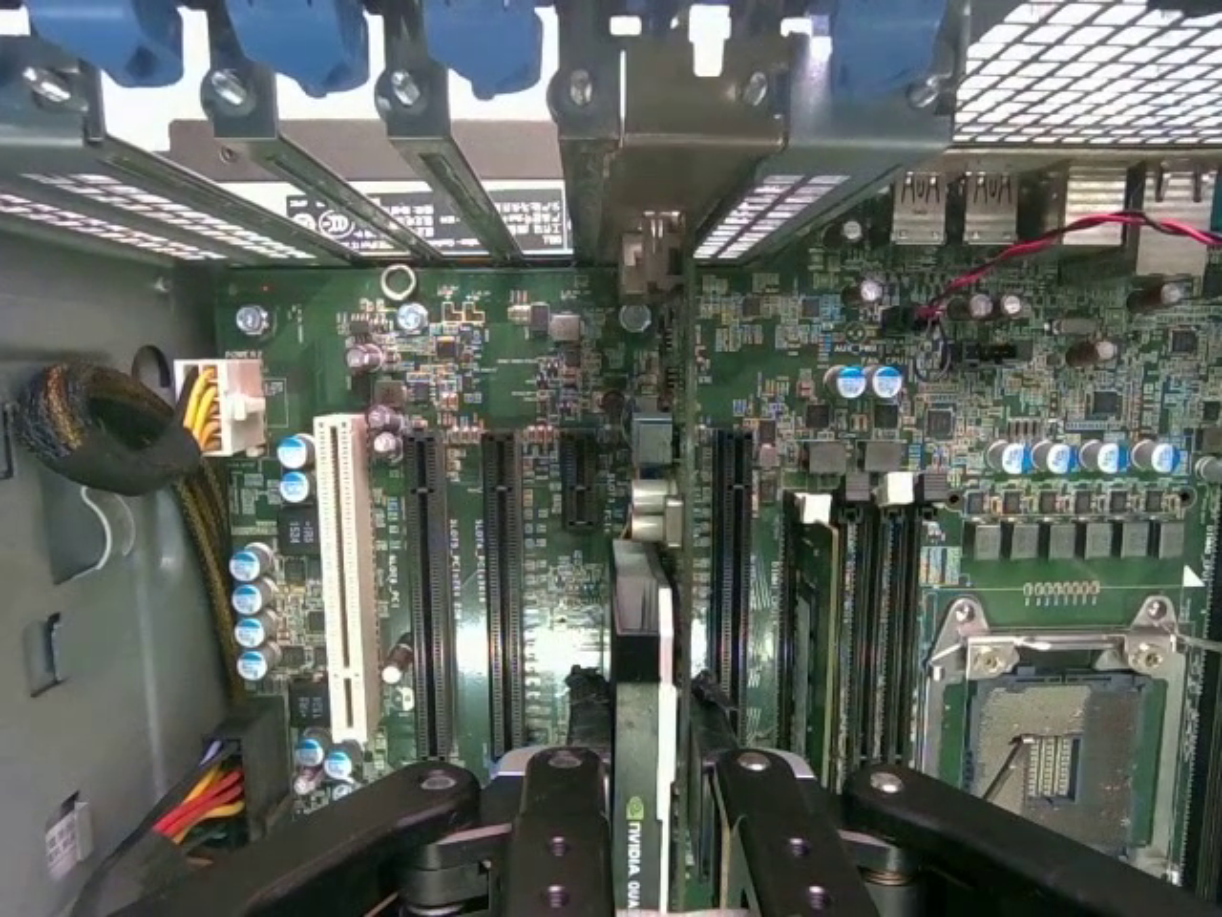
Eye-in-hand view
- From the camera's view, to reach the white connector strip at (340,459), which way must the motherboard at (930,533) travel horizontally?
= left
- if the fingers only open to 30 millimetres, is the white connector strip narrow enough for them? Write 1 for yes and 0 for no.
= 1
